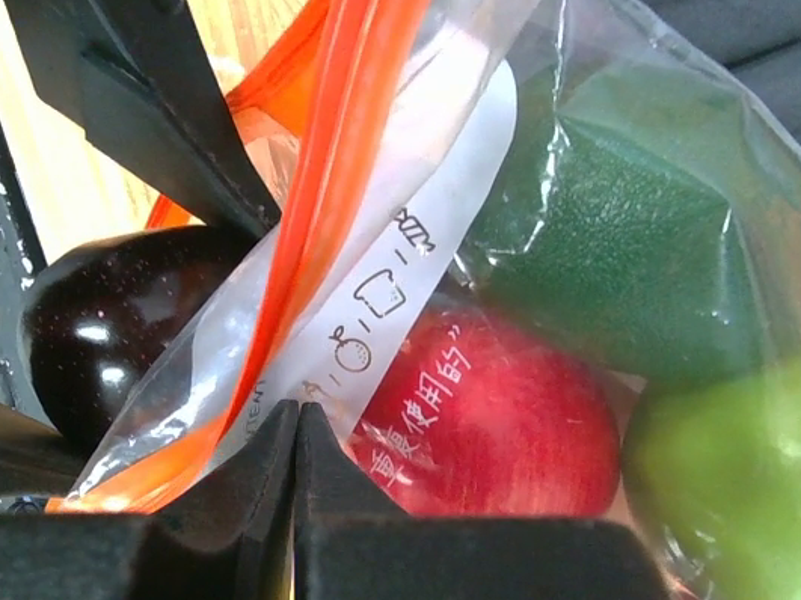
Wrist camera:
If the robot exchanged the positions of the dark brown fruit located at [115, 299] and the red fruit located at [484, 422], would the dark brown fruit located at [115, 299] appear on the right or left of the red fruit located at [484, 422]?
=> Right.
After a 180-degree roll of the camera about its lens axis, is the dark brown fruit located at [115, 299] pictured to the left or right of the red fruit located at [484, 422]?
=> Right.
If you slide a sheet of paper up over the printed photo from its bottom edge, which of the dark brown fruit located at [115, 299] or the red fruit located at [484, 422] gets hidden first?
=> The red fruit.
